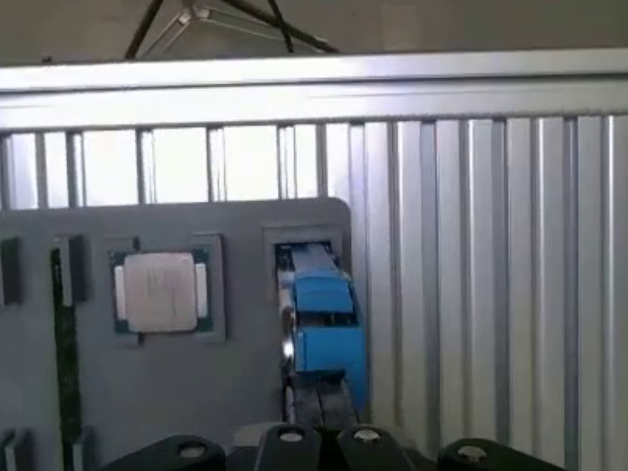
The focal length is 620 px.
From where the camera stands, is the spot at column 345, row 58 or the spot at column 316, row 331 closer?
The spot at column 316, row 331.

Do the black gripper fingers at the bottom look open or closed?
I can't tell for sure.

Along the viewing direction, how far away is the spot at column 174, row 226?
33.0 centimeters.

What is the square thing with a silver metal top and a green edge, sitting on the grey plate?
It is a computer processor chip.

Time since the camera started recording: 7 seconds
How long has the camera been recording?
The camera has been recording for 7 seconds.

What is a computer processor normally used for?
Running a computer's programs and calculations.

